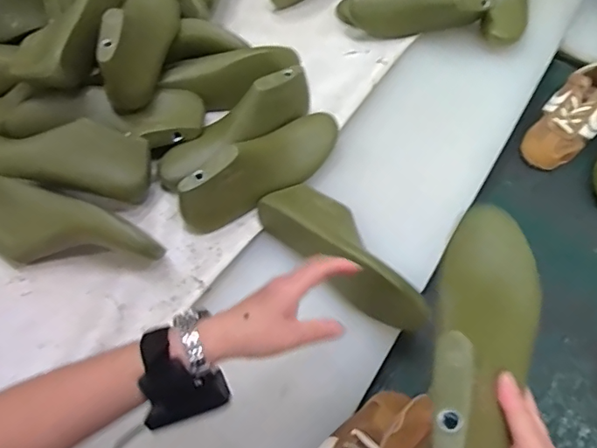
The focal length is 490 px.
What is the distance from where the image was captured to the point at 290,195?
2.263 feet

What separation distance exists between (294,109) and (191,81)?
16.0cm

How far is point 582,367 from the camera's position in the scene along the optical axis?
0.65 m

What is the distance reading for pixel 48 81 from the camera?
2.195ft

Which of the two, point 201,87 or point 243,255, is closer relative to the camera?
point 243,255

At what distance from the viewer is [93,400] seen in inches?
15.26

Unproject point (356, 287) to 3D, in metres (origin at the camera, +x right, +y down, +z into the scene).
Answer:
(0.074, 0.080, 0.621)

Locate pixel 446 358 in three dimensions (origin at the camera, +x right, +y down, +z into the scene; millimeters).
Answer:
(108, 98, 354)

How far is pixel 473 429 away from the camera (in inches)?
13.29

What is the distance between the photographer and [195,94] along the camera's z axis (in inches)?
29.67

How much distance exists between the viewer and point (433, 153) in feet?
2.49

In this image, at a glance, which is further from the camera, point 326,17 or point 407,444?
point 326,17

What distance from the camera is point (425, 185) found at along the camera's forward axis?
0.75 m

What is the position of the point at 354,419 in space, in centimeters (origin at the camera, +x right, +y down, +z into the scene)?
(6.3, 21.6, 54.8)

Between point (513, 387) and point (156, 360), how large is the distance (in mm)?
275

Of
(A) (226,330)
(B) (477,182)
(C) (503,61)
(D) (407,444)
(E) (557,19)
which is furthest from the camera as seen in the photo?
(E) (557,19)

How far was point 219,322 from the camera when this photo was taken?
16.29 inches

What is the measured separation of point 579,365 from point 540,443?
0.37 metres

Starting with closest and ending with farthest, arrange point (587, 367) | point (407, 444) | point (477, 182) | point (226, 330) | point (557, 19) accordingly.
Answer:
point (226, 330), point (407, 444), point (587, 367), point (477, 182), point (557, 19)

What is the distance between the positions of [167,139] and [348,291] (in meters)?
0.33

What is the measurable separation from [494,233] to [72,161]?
518mm

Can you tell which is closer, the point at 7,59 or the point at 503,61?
the point at 7,59

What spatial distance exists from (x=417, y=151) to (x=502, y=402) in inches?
18.55
